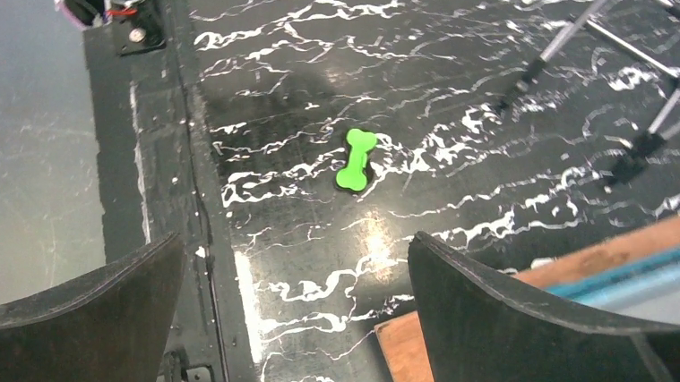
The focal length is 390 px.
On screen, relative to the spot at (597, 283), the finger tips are higher.
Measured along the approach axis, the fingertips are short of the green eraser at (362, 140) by 25.4 cm.
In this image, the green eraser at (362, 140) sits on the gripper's right.
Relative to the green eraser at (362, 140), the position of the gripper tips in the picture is lower.
